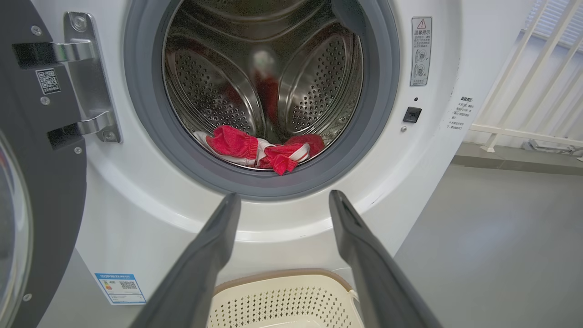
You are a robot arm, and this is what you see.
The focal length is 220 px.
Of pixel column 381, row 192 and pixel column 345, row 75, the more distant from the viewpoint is pixel column 345, row 75.
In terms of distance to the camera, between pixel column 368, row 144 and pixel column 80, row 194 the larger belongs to pixel column 368, row 144.
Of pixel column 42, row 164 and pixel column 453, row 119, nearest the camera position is pixel column 42, row 164.
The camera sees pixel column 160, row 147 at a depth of 26.8 centimeters.
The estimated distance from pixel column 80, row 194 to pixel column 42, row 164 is 5.8 centimeters.
